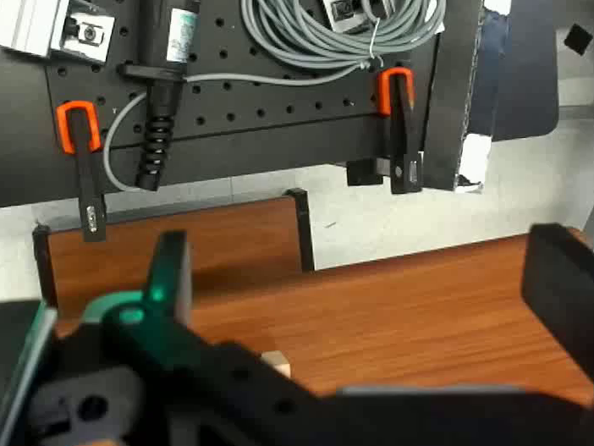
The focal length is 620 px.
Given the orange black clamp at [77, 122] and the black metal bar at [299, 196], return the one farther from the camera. The black metal bar lies farther out.
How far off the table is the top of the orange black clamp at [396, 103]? It reaches 3.1 cm.
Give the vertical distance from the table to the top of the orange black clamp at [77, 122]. Its top is 4.0 cm up.
